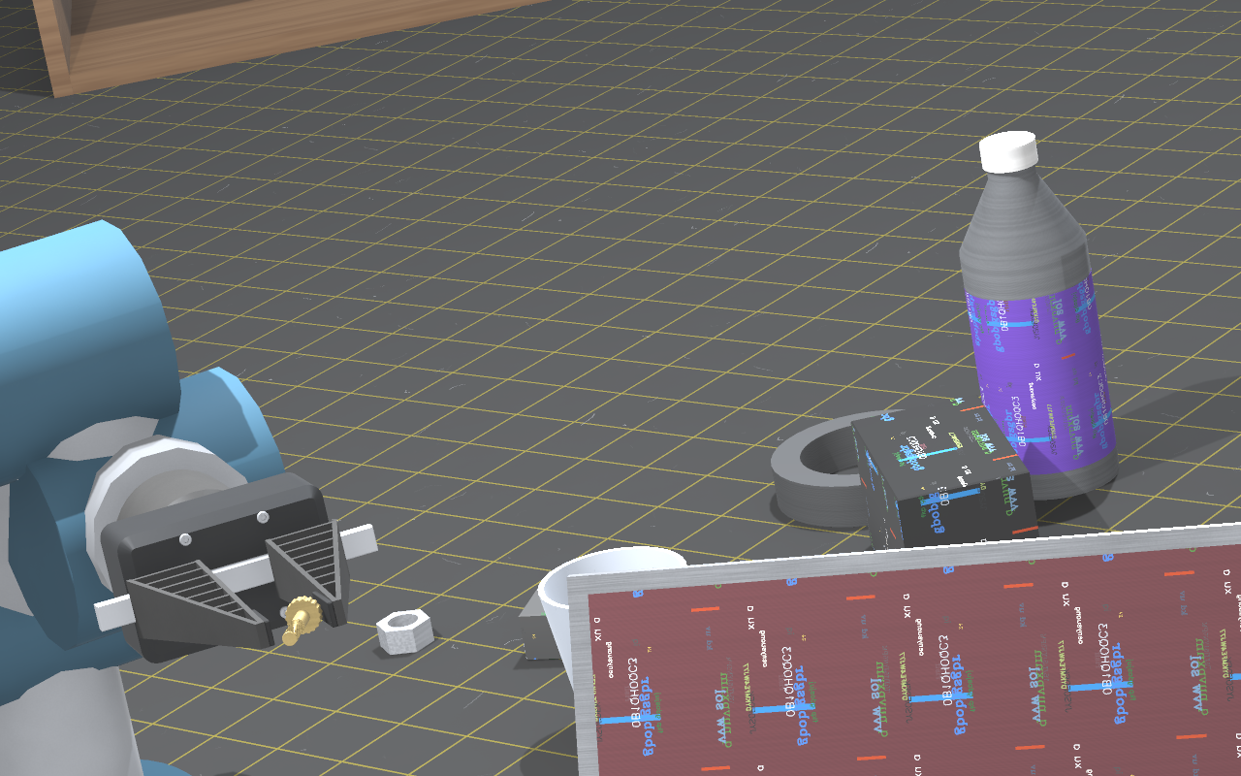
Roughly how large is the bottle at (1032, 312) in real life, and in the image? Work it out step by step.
Actual size ~ 20.1 cm
Opposite edges: (1005, 132), (1061, 498)
Apparent size = sqrt((1061 - 1005)**2 + (498 - 132)**2) = 370 px
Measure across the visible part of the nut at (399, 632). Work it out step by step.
Actual size ~ 2.8 cm
Opposite edges: (379, 637), (431, 627)
Apparent size = sqrt((431 - 379)**2 + (637 - 627)**2) = 53 px
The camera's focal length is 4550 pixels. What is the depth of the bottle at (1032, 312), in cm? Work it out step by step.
Depth = focal length * actual size / apparent size = 4550 * 20.1 / 370 = 247.2 cm
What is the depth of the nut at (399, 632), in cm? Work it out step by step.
Depth = focal length * actual size / apparent size = 4550 * 2.8 / 53 = 240.4 cm
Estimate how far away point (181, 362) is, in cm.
291.9
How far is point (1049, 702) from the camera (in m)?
1.873
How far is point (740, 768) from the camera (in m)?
1.905
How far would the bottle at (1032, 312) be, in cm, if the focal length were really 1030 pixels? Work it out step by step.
Depth = focal length * actual size / apparent size = 1030 * 20.1 / 370 = 56.0 cm
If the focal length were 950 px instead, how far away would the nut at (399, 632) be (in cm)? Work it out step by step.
Depth = focal length * actual size / apparent size = 950 * 2.8 / 53 = 50.2 cm
